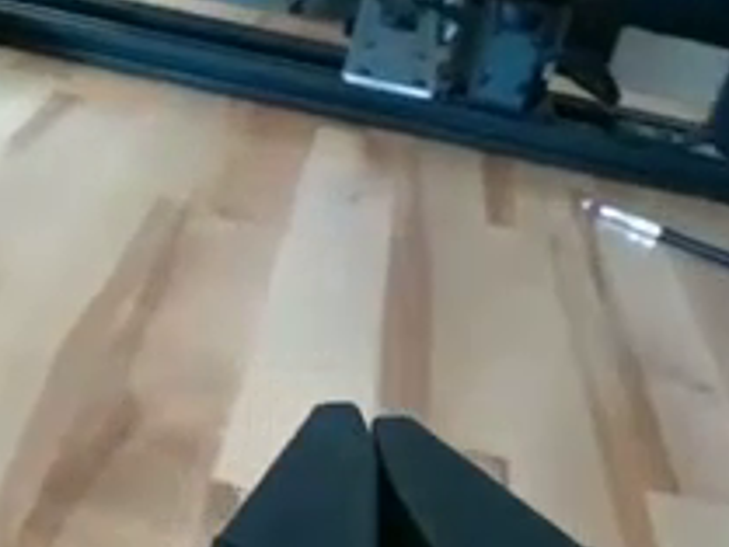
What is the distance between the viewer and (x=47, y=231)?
0.423m

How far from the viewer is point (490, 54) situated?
59.0 centimetres

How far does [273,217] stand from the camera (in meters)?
0.475

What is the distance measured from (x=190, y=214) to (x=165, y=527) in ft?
0.630

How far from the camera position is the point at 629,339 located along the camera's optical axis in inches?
17.65

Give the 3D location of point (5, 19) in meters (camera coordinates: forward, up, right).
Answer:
(0.587, 0.136, -0.192)

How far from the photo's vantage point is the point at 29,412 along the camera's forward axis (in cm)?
32.3

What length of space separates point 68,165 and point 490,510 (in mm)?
421

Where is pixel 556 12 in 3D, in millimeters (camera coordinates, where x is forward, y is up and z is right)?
(577, 132, 95)

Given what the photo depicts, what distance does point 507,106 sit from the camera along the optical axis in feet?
1.973

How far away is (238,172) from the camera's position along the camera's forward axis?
1.667 feet

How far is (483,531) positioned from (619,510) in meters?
0.281

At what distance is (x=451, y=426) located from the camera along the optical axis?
0.366m

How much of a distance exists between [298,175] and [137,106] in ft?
0.314

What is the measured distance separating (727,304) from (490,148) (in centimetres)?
16.0

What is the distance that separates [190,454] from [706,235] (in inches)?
12.99

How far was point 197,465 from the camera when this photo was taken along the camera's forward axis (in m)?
0.320

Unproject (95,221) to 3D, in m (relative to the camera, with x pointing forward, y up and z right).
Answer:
(0.437, 0.021, -0.106)
